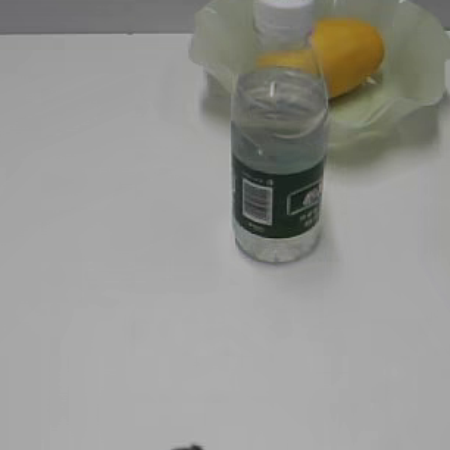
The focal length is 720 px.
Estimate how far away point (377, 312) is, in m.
0.446
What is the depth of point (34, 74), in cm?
60.2
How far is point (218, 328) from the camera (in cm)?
42.8
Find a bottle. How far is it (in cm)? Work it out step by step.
Pixel: (280, 97)
Edge pixels: (233, 122), (327, 122)
Apparent size = 327 − 233 = 94 px
Actual size ≈ 5.2 cm
Depth = focal length × actual size ÷ apparent size = 720 × 5.2 ÷ 94 = 39.8 cm
